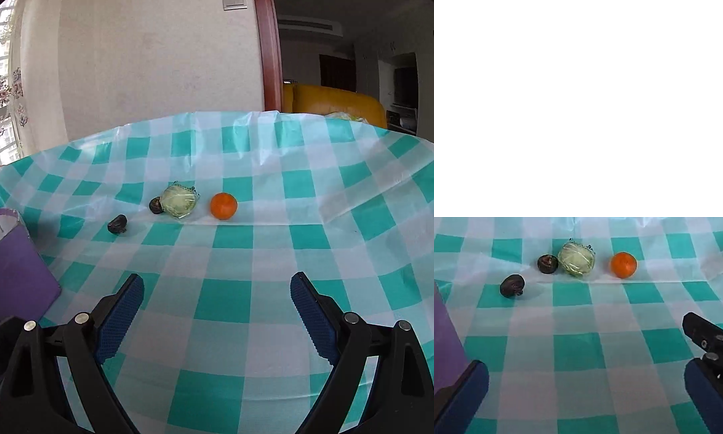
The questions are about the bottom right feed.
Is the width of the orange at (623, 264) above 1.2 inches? yes
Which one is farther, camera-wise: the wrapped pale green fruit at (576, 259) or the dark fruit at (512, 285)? the wrapped pale green fruit
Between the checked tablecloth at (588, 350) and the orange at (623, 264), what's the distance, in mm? 174 millimeters
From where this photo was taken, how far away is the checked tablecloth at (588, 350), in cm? 27.7 centimeters
